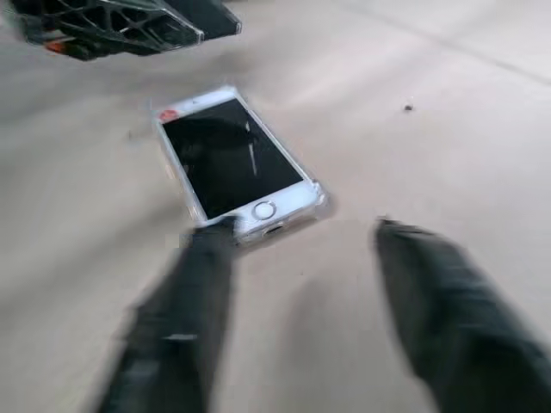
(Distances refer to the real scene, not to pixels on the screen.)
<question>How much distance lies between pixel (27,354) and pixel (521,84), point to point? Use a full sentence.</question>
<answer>The straight-line distance between pixel (27,354) and pixel (521,84) is 281 mm.</answer>
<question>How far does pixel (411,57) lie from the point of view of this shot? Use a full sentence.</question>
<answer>The camera is separated from pixel (411,57) by 232 mm.</answer>
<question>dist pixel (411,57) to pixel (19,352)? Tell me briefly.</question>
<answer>Straight-line distance, pixel (411,57) to pixel (19,352): 270 mm.</answer>
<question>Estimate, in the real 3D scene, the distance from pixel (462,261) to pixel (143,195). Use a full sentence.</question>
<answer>The real-world distance between pixel (462,261) and pixel (143,195) is approximately 154 mm.</answer>
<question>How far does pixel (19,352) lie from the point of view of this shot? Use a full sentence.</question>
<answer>The scene depth at pixel (19,352) is 130 mm.</answer>
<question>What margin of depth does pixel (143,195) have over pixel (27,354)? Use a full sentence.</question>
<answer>The depth offset of pixel (143,195) relative to pixel (27,354) is 50 mm.</answer>
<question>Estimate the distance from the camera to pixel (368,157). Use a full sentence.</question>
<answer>In this image, the depth of pixel (368,157) is roughly 172 mm.</answer>
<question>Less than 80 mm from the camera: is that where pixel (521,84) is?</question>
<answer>No.</answer>
